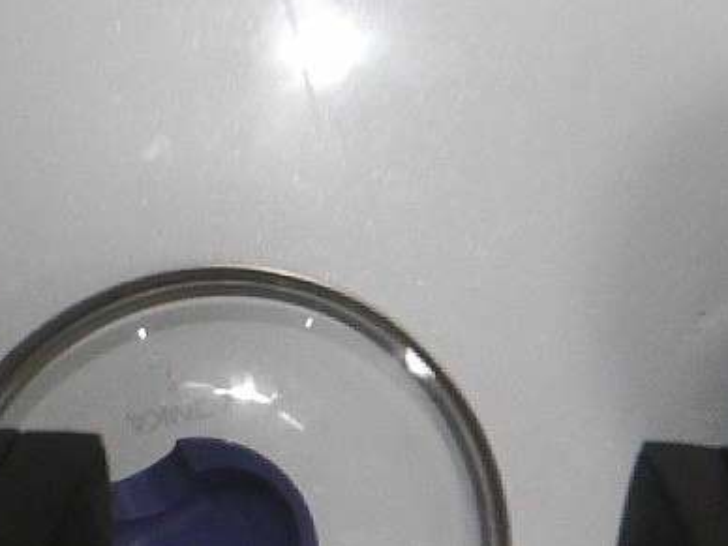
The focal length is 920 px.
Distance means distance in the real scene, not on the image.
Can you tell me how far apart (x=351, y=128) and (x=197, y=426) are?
0.366 feet

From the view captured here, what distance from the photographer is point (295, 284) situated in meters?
0.298

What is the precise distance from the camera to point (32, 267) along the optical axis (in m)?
0.300

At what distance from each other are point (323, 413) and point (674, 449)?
0.192 m

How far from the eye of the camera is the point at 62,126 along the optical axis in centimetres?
31.3

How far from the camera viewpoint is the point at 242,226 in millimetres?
306

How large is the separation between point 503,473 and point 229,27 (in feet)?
0.581

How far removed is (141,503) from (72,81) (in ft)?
0.512

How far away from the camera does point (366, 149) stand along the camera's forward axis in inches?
12.28

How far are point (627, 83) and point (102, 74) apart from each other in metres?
0.180

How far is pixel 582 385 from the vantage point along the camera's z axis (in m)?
0.292

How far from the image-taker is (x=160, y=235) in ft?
0.997

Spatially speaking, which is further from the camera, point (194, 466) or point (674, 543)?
point (194, 466)

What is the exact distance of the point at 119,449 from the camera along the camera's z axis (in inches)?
11.28

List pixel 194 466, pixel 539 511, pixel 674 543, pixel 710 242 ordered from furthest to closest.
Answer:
pixel 710 242
pixel 539 511
pixel 194 466
pixel 674 543

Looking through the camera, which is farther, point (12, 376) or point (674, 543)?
point (12, 376)

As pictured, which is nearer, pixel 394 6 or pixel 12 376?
pixel 12 376

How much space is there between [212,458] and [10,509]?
143mm

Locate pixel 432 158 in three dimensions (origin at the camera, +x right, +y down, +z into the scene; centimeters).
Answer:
(2.3, -3.9, 31.1)

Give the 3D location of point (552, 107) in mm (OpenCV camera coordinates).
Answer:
(64, -56, 316)

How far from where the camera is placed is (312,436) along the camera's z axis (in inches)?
11.29

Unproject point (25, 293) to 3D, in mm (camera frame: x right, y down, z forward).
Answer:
(-110, 7, 298)

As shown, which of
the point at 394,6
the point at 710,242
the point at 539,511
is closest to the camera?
the point at 539,511
